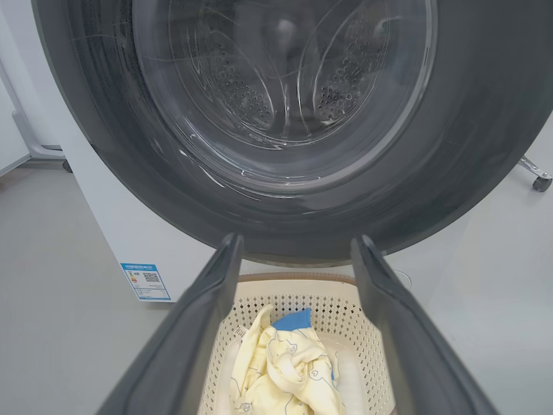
the washer at column 117, row 230 → the point at column 116, row 208 length - 4.5 cm
depth at the small blue label at column 144, row 280 - 53.9 cm
measured distance the point at column 256, row 161 to the small blue label at column 144, row 280 - 32.5 cm
depth to the washer at column 117, row 230 - 46.4 cm
the point at column 105, row 331 z distance from camera - 56.5 cm
true distance the point at column 144, row 317 to the point at column 264, row 97 - 49.1 cm
range to the point at column 144, row 317 - 58.5 cm
farther-by the point at column 533, row 279 vs the point at column 275, row 282 - 12.9 cm
